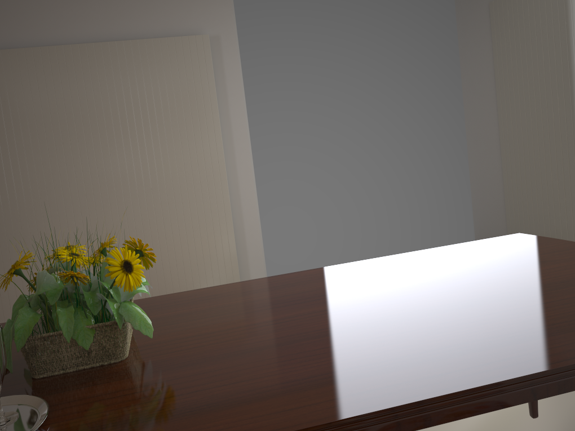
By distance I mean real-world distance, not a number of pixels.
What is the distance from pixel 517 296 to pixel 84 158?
3201mm

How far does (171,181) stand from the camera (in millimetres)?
3692

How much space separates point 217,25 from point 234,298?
294cm

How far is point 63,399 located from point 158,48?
3139mm

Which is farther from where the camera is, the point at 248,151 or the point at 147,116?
the point at 248,151

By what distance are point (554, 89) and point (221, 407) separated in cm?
318

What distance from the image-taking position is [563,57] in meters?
3.02

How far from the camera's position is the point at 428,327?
0.96 meters

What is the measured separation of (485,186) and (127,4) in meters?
3.14

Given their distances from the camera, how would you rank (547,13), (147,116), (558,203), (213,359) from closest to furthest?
(213,359) < (547,13) < (558,203) < (147,116)

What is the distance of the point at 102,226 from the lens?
11.9 ft

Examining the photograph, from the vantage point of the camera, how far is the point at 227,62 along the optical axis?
372 centimetres

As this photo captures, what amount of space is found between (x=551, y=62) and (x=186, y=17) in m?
2.54

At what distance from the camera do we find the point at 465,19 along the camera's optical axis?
155 inches

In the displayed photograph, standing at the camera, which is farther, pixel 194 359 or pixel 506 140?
pixel 506 140

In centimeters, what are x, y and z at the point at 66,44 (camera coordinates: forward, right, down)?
(341, -155, -120)

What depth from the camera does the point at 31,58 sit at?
133 inches

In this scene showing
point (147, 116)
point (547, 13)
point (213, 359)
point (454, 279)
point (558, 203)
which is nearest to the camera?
point (213, 359)

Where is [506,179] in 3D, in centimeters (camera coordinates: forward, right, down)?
(379, 167, -28)

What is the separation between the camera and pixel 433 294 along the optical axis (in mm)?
1121

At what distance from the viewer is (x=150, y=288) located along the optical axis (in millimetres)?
3768

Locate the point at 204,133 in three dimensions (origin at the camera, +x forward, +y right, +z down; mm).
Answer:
(3691, -618, -616)

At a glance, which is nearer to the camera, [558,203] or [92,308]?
[92,308]
